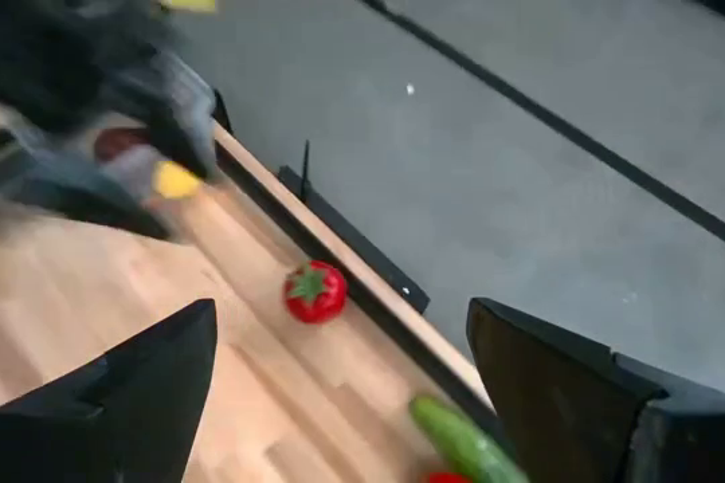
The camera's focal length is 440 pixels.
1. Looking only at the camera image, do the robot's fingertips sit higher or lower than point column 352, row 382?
Higher.
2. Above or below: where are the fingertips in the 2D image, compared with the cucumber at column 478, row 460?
Above.
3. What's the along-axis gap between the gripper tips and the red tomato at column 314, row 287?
0.323 meters.
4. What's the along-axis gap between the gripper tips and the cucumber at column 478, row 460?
0.211 meters.
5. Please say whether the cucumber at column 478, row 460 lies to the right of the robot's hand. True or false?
True.
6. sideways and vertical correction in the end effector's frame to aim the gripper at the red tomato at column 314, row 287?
0.006 meters to the left and 0.153 meters down.
